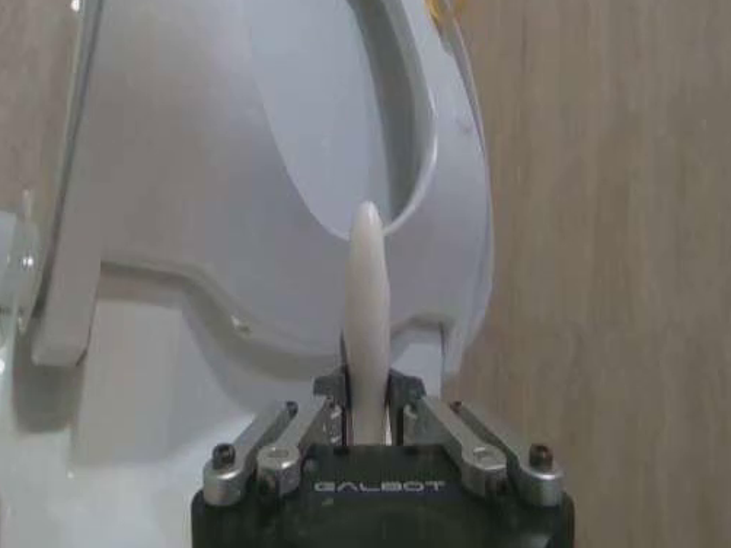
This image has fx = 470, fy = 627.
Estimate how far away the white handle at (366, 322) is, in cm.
19.8
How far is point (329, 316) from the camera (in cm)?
35.8
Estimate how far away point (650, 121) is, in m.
0.659
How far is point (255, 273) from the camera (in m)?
0.311
